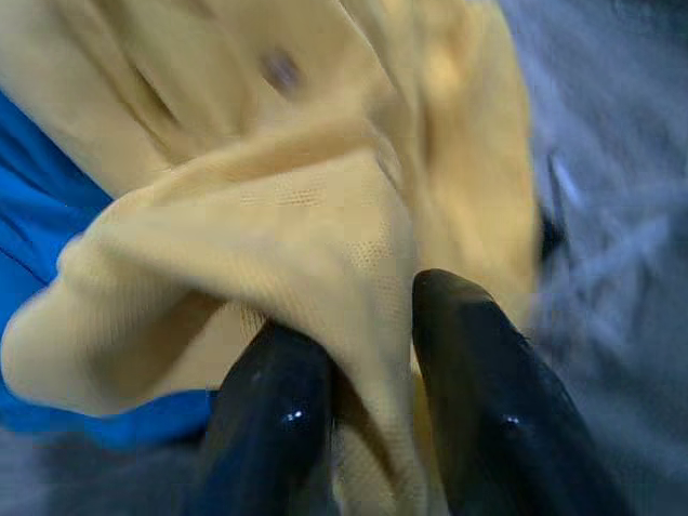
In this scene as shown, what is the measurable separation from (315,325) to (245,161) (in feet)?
0.190

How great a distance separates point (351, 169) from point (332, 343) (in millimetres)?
44

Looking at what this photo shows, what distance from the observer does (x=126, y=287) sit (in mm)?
81

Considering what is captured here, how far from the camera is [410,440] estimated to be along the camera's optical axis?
0.069 metres

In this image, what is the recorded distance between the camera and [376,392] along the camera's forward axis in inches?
2.77

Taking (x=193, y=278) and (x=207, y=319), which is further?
(x=207, y=319)

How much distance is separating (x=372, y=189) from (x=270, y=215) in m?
0.021

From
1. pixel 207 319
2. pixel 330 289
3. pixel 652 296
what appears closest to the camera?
pixel 330 289

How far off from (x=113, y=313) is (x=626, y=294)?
3.422 ft

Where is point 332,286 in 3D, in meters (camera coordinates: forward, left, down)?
(0.068, 0.002, 0.004)

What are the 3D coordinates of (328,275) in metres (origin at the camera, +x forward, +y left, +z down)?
(0.069, 0.002, 0.003)

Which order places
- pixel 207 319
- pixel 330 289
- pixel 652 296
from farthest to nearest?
pixel 652 296, pixel 207 319, pixel 330 289

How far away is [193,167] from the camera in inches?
4.27

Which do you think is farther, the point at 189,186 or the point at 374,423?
the point at 189,186

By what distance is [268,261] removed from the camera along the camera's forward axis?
0.070 metres

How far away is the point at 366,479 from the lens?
7.2cm

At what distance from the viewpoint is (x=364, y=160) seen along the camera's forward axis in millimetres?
101

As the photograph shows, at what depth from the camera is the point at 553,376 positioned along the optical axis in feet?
0.203

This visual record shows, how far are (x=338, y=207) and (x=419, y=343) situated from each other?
2.9 centimetres

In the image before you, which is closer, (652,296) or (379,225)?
(379,225)

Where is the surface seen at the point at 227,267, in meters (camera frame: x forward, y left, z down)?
(0.071, 0.019, 0.002)

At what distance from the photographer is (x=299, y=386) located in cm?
6.2

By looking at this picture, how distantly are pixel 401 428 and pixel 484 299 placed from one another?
0.026 meters
